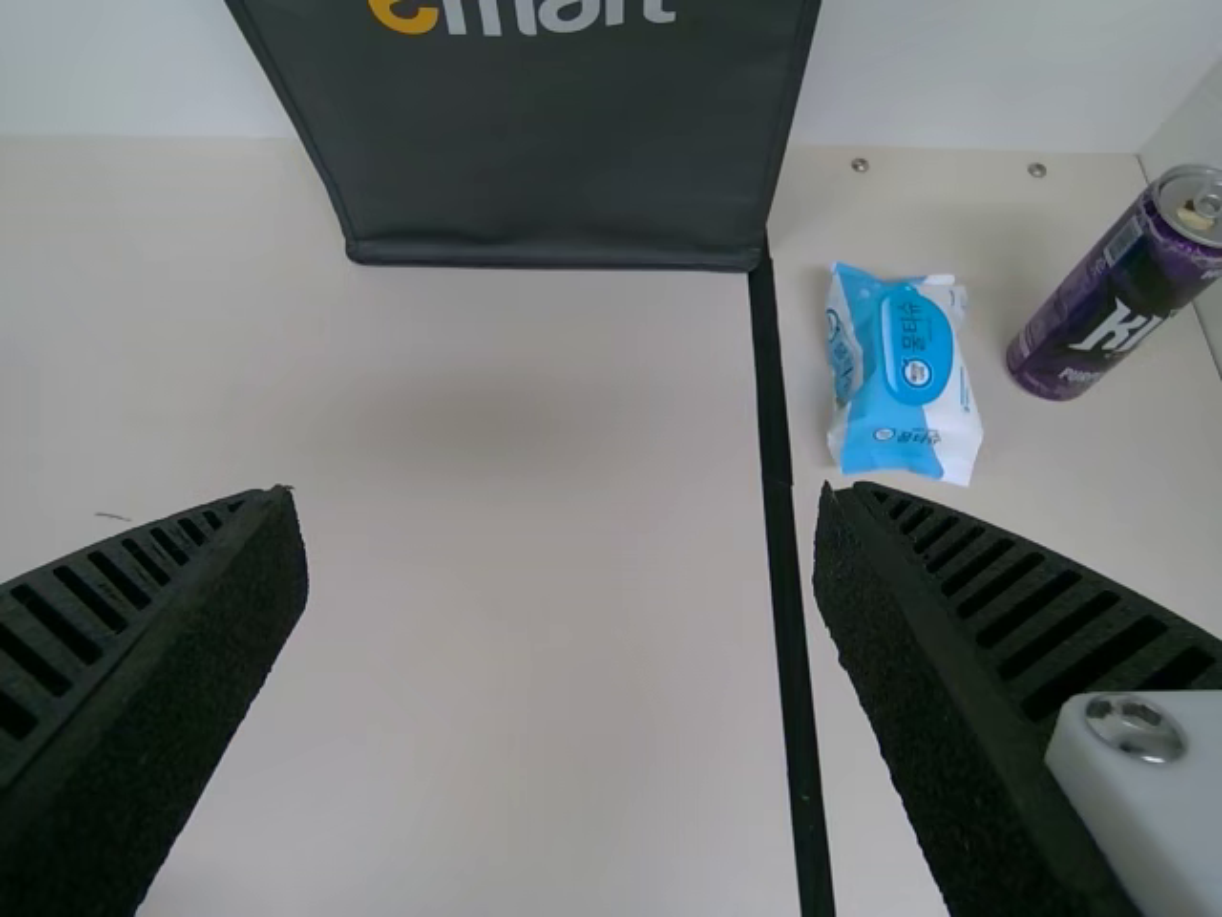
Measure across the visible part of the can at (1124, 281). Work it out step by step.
Real span ≈ 5.4 cm
Endpoints: (1090, 250), (1165, 318)
Span in pixels = √((1165 - 1090)² + (318 - 250)²) = 101 px
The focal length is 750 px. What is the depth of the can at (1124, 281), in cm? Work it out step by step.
Depth = focal length · real span / span in pixels = 750 · 5.4 / 101 = 40.1 cm
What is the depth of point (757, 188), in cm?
47.5
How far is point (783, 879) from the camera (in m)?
0.375
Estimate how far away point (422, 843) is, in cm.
38.0
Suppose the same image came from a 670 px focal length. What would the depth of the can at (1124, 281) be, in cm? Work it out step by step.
Depth = focal length · real span / span in pixels = 670 · 5.4 / 101 = 35.8 cm
